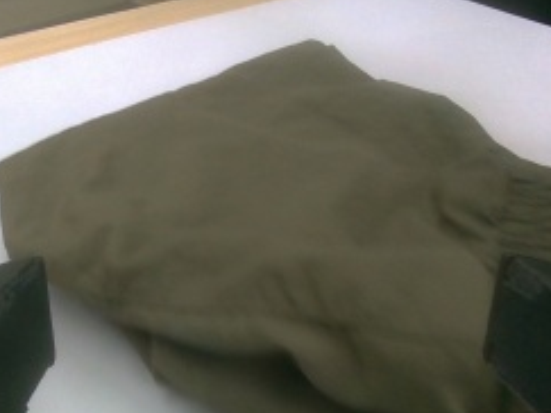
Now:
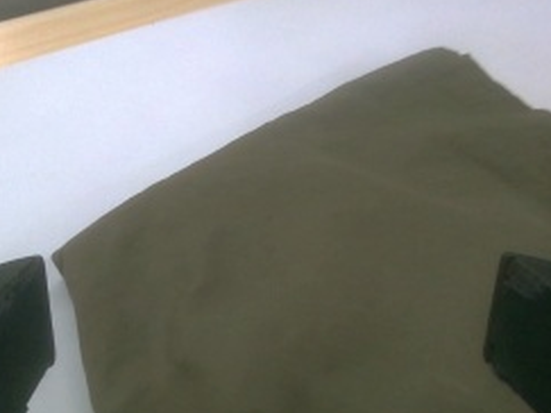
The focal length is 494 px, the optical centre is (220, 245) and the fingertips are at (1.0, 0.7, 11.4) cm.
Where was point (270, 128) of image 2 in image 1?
[171, 95]
